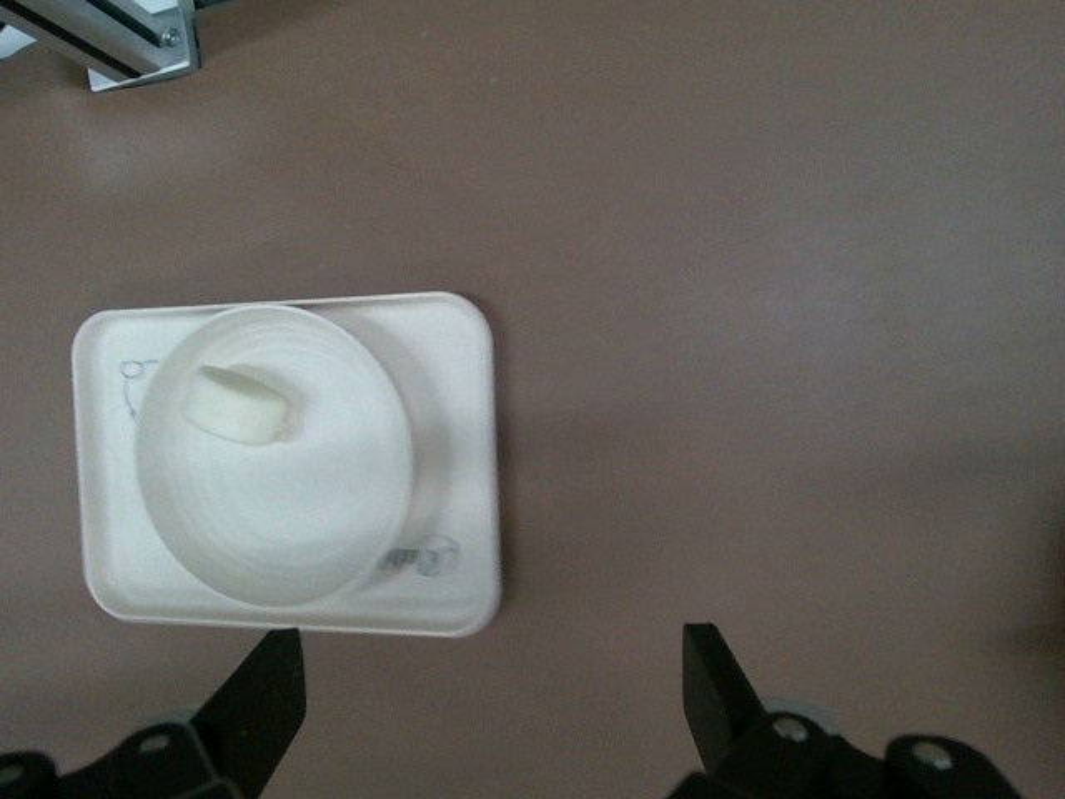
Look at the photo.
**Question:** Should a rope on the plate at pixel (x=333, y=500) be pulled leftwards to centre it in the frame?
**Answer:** no

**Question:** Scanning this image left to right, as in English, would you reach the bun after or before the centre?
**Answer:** before

